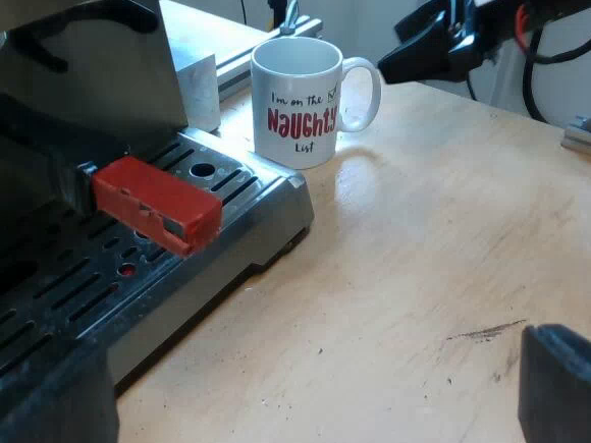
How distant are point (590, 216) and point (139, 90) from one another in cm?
38.8

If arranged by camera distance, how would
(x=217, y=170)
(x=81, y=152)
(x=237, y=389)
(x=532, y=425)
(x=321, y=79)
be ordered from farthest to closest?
(x=321, y=79)
(x=217, y=170)
(x=237, y=389)
(x=81, y=152)
(x=532, y=425)

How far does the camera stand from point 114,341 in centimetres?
35.3

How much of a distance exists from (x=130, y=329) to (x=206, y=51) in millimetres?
316

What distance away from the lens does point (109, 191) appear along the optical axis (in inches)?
8.81

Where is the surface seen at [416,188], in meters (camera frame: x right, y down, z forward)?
(0.109, -0.030, 0.560)

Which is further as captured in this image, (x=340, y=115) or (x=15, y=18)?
(x=340, y=115)

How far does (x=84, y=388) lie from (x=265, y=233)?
0.343 metres

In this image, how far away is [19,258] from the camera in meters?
0.394

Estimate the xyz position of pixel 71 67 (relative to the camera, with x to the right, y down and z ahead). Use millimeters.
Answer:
(-144, -99, 405)

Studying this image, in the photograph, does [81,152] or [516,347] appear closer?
[81,152]

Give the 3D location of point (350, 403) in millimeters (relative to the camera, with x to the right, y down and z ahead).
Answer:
(34, 113, 379)

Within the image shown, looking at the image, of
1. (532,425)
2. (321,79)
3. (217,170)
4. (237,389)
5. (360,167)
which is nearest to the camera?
(532,425)

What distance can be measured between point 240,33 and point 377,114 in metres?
0.260

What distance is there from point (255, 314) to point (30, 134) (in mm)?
230

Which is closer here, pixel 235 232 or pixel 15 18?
pixel 15 18

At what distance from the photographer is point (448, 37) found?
0.500m

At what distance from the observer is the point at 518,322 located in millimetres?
435

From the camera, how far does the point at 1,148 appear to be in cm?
25.1

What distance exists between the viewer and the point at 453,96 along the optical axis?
2.302 feet

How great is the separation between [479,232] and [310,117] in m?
0.174

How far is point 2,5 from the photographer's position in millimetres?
244

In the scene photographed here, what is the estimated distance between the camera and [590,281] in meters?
0.470
